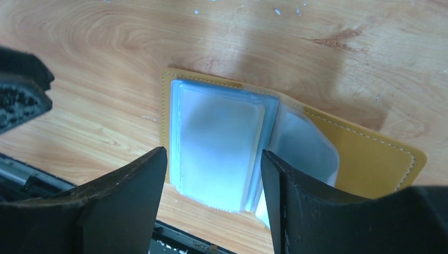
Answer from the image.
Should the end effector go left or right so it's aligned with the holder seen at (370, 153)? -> Right
